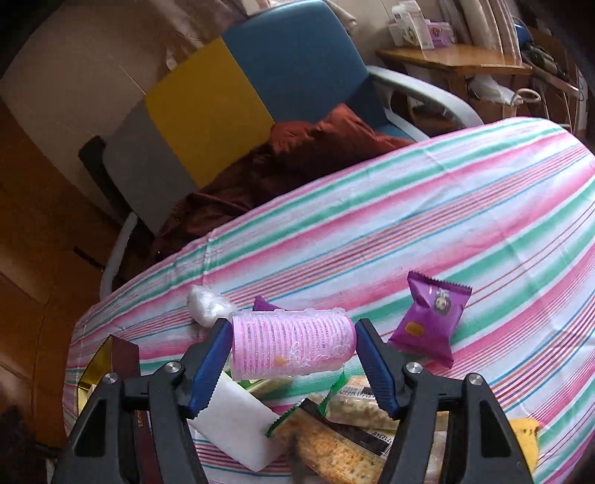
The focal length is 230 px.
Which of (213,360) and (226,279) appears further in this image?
(226,279)

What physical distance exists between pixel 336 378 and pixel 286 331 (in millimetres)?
98

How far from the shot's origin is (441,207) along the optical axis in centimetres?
20.5

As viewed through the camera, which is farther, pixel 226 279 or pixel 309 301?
pixel 226 279

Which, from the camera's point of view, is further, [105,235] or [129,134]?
[105,235]

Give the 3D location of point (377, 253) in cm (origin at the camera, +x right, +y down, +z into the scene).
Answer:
(8.5, -0.7, 21.6)

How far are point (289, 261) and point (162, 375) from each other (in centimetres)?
20.2

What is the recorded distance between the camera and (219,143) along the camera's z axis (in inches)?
27.91

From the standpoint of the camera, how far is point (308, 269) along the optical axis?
24.2 centimetres

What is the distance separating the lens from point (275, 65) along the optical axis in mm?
537

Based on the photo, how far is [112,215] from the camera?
1183 millimetres

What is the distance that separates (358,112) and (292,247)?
64.9 cm

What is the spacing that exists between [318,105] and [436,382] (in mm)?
791

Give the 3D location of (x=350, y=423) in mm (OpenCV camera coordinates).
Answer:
(36, 101, 113)

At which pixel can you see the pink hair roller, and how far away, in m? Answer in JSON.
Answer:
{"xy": [292, 348], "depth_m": 0.104}

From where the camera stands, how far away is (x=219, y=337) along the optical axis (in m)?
0.10

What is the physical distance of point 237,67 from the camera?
0.54m

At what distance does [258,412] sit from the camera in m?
0.15
